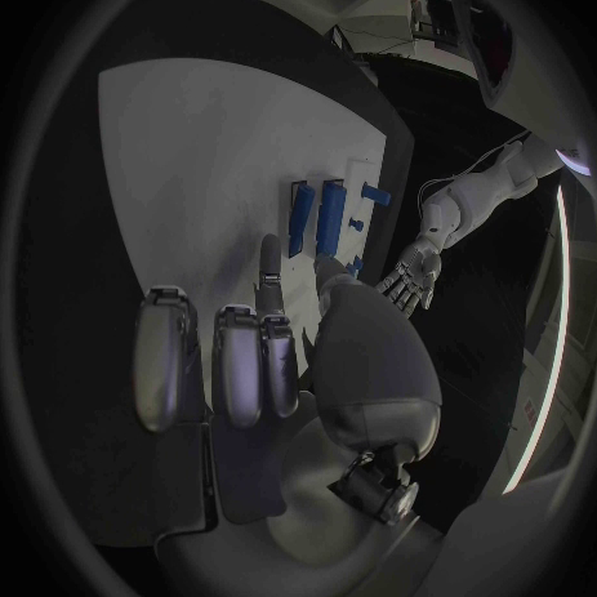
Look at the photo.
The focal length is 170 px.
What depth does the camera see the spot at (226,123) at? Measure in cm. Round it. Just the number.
8
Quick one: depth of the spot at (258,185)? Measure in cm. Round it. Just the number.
12
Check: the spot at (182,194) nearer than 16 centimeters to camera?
yes
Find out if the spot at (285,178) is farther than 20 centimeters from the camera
no
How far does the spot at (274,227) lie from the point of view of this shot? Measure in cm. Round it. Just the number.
15
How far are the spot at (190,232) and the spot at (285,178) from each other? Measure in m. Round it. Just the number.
0.08
